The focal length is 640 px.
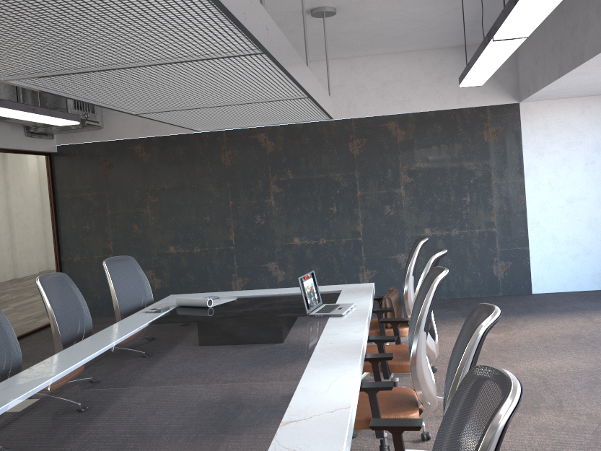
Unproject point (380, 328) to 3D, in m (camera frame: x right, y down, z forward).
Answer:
(0.64, 0.82, 5.08)

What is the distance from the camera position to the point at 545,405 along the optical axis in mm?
4471

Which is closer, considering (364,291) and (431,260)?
(431,260)

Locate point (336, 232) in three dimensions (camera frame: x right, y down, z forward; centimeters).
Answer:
(50, 10, 881)

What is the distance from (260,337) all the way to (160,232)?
5.50 m

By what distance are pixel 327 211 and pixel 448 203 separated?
1.64 meters

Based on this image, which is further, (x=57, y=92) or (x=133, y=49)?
(x=57, y=92)

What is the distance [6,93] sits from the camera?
655 centimetres

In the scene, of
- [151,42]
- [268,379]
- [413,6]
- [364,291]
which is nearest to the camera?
[151,42]

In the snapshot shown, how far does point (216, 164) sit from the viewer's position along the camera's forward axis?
8.99 meters

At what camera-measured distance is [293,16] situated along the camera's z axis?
632 cm

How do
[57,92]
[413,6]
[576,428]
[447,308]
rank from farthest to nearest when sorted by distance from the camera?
[447,308] > [413,6] > [576,428] > [57,92]

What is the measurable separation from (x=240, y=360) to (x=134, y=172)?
622 cm

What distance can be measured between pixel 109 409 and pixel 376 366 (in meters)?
1.55

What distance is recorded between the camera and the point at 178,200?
910 cm

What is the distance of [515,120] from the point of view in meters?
8.36

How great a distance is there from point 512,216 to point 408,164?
5.05 feet

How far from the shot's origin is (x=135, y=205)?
30.1ft

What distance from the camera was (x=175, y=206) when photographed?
911cm

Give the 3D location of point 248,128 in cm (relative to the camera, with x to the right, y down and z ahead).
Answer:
(-72, -135, 889)

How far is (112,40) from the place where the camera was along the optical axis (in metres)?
2.62

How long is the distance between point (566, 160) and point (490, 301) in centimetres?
211

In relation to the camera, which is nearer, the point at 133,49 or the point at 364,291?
the point at 133,49
